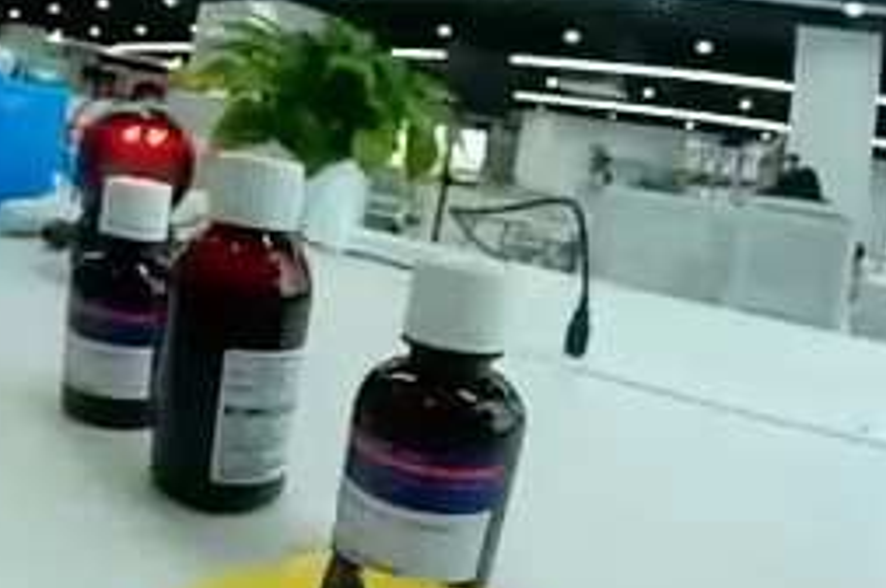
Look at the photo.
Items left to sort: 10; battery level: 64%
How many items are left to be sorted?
There are 10 items left to be sorted.
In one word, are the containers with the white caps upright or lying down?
Upright
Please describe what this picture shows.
Three dark bottles with white caps and labels stand on a white surface, with a leafy green plant, a black cable and a large, brightly lit room behind them.
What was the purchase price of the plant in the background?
The photo cannot show that.
Which one is deeper in the image, the small bottle near (117, 309) or the squat bottle near (432, 425)?
The small bottle.
